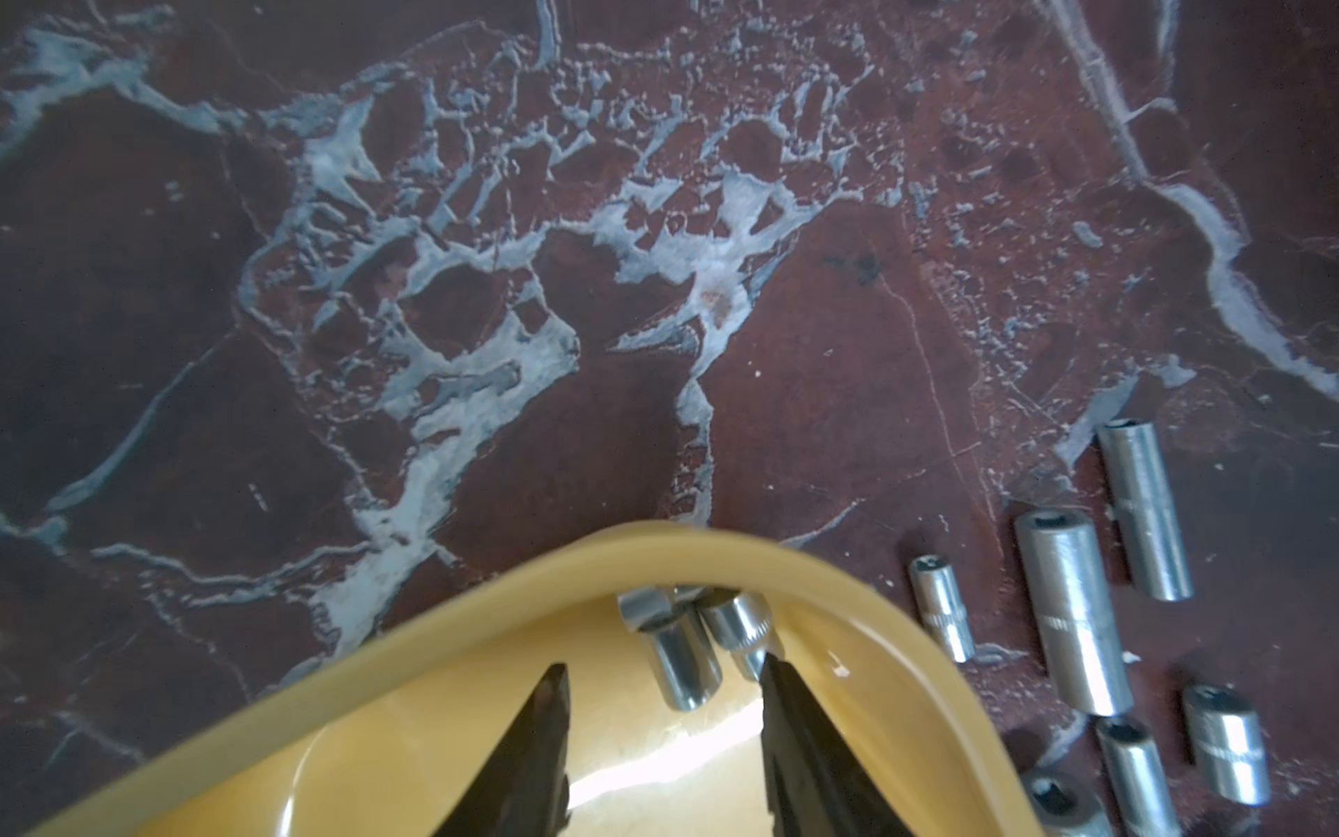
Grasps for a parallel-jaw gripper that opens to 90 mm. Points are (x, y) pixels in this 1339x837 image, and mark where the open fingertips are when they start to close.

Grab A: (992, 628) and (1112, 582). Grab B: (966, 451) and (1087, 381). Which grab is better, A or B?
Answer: A

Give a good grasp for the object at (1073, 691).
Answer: [[992, 626], [1111, 582]]

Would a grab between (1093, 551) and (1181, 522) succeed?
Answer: Yes

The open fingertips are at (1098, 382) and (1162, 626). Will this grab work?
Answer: Yes

